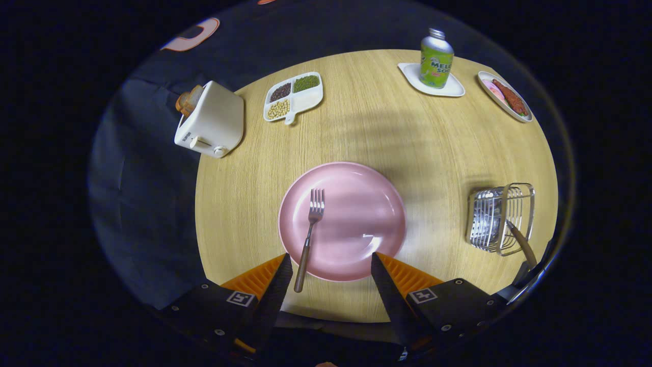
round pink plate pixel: column 356, row 218
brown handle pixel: column 308, row 232
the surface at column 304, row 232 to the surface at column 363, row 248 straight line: 108 mm
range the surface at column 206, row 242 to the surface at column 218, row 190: 200 mm
